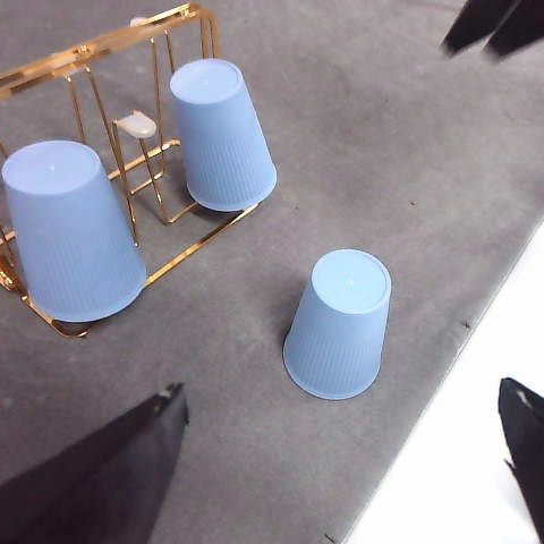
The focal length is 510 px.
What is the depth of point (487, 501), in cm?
38.5
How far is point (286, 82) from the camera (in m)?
0.678
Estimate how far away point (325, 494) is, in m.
0.372
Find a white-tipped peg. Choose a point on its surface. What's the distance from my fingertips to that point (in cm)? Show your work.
Where the fingertips would meet: at (348, 396), depth ≈ 12.3 cm
White-tipped peg: at (138, 122), depth ≈ 36.6 cm
Ahead = object depth - fingertip depth = 36.6 - 12.3 = 24.3 cm
Right of the fingertips ≈ -14.6 cm
Down from the fingertips ≈ -13.6 cm
Straight-line distance = √(ahead² + right² + down²) = √(24.3² + (-14.6)² + (-13.6)²) = 31.4 cm
